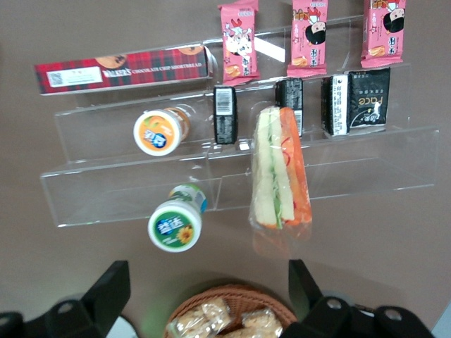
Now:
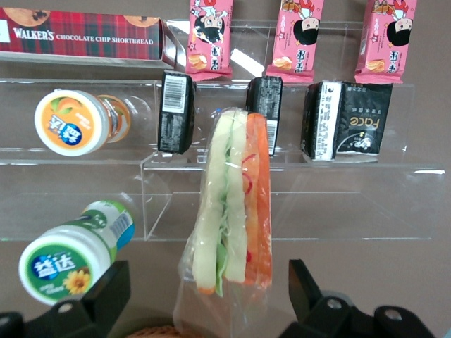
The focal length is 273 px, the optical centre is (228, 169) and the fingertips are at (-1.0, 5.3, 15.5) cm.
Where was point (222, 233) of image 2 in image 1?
[276, 191]
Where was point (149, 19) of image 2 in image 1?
[197, 48]
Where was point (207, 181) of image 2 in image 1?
[259, 160]
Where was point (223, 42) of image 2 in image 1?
[251, 52]
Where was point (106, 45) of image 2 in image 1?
[167, 72]
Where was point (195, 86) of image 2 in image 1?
[235, 92]
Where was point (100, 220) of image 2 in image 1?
[188, 196]
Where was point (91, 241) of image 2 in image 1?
[190, 208]
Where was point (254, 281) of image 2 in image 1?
[300, 219]
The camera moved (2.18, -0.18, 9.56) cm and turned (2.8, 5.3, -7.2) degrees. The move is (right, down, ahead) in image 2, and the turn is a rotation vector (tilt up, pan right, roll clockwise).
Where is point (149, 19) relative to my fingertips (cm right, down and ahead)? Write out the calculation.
Match in image 1: (197, 48)
Lens distortion: small
Without the rotation = (197, 48) rotated by (-2.8, -5.3, 7.2) degrees = (187, 58)
Disparity in y = 58 - 19 = 39 px
Pixels from centre = 58 - 169 = -111 px
Depth = (focal length * move down - pixels from centre * move ahead) / disparity = (273 * (-0.18) - (-111) * 9.56) / 39 = (-49.14 - (-1061.16)) / 39 = 1012.02 / 39 = 25.9 cm
Right of the camera ≈ -7.6 cm
Down from the camera ≈ -14.5 cm
From the fingertips = (right, down, depth) - fingertips = (-7.6, -14.5, 25.9) - (-1.0, 5.3, 15.5) = (-6.6, -19.8, 10.4) cm
If I closed now, would that point be between the fingertips? no
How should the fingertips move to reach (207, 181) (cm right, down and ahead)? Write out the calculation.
Match in image 1: (259, 160)
Lens distortion: small
Without the rotation = (259, 160) rotated by (-2.8, -5.3, 7.2) degrees = (234, 176)
Disparity in x = 234 - 207 = 27 px
Pixels from centre = 234 - 228 = 6 px
Depth = (focal length * move right - pixels from centre * move ahead) / disparity = (273 * 2.18 - 6 * 9.56) / 27 = (595.14 - 57.36) / 27 = 537.78 / 27 = 19.9 cm
Right of the camera = (x - centre x) * depth / focal length = (207 - 228) * 19.9 / 273 = -1.5 cm
Down from the camera = (y - centre y) * depth / focal length = (181 - 169) * 19.9 / 273 = 0.9 cm
From the fingertips = (right, down, depth) - fingertips = (-1.5, 0.9, 19.9) - (-1.0, 5.3, 15.5) = (-0.5, -4.4, 4.4) cm
If I closed now, would that point be between the fingertips? no
